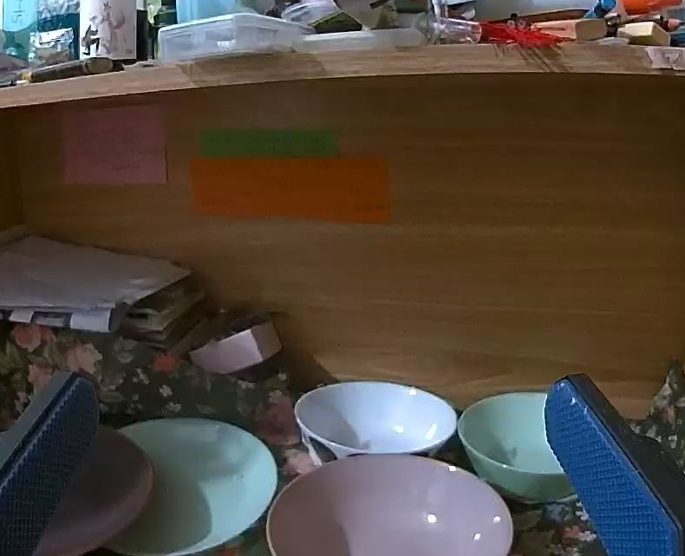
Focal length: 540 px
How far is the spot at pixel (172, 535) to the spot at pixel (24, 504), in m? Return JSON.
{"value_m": 0.340}
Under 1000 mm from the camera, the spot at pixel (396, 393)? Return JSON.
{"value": true}
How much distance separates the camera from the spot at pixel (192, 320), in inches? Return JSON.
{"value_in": 20.7}
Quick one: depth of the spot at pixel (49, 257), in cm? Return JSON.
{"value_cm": 53.2}
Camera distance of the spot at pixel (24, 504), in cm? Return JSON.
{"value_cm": 7.2}
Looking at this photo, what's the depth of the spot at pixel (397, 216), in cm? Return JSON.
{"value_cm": 49.5}
